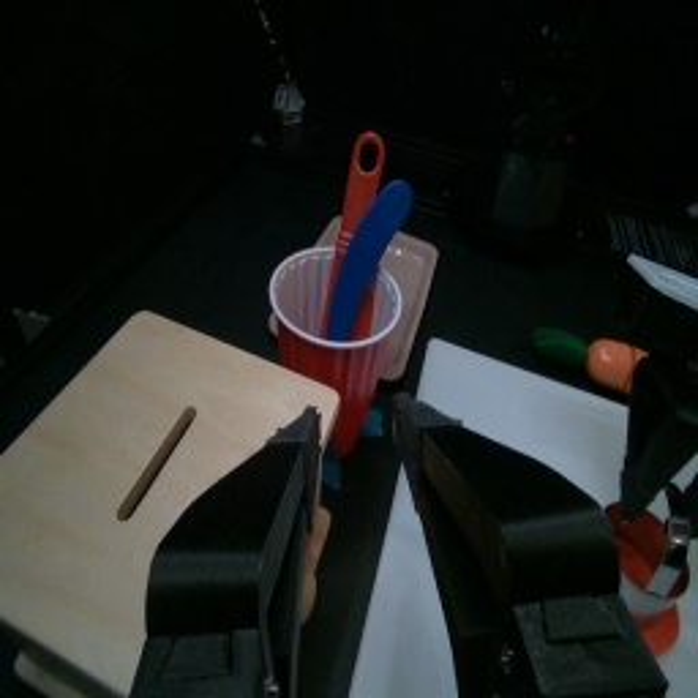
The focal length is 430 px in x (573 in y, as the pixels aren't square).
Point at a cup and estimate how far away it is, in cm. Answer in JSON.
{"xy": [298, 284], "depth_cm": 35.0}
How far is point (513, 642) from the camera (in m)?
0.07
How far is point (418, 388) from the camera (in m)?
0.41
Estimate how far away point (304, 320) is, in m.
0.37
